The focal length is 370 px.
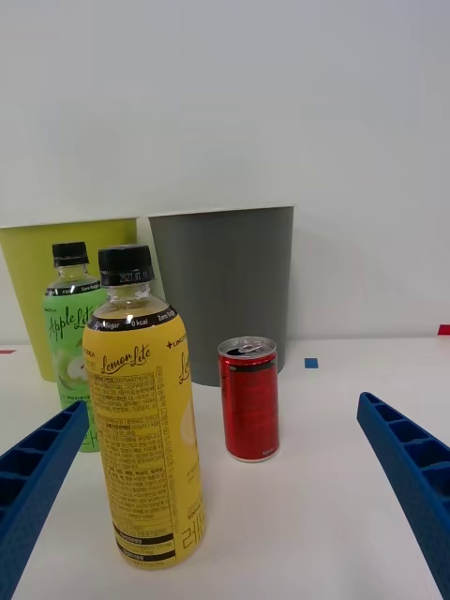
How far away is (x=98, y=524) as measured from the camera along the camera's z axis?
0.278m

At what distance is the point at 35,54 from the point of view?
1.888 ft

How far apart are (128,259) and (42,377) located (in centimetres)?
42.6

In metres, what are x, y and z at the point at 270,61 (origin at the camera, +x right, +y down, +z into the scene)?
(0.069, -0.353, 0.536)

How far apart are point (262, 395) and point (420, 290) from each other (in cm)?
41.8

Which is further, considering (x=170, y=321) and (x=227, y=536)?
(x=227, y=536)

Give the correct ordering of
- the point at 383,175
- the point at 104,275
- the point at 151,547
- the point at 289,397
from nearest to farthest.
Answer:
the point at 104,275
the point at 151,547
the point at 289,397
the point at 383,175

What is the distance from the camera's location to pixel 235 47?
0.537 metres

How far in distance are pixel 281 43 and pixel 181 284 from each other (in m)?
0.384

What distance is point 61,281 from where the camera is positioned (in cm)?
34.5

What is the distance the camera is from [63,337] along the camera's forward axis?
0.338 meters

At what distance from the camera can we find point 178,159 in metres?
0.594

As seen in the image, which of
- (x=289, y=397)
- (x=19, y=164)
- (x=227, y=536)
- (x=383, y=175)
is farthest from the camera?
(x=19, y=164)

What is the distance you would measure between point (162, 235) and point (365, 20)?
1.368 ft

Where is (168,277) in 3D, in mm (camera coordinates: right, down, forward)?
(-72, -31, 478)

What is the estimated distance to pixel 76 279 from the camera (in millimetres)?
347

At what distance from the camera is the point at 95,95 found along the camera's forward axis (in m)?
0.581

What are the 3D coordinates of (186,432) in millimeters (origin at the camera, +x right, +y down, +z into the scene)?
(-24, 83, 230)

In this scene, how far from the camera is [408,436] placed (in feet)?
0.367

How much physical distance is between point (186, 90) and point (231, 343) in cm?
42.8

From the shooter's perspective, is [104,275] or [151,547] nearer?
[104,275]

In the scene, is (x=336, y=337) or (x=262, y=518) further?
(x=336, y=337)

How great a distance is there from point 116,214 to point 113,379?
19.16 inches
